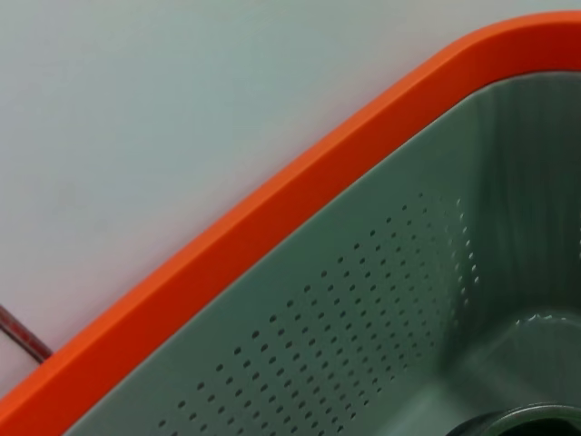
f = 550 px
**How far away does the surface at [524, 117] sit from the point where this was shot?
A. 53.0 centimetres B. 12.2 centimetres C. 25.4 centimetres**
C.

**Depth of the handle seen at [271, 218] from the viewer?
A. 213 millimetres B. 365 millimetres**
A.

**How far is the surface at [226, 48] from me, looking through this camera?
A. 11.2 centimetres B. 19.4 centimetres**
B.

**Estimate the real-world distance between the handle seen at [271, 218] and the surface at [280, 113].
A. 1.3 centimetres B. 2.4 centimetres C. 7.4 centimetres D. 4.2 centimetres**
D.

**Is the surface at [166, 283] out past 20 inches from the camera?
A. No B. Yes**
A.

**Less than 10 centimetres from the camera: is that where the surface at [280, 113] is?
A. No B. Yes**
A.

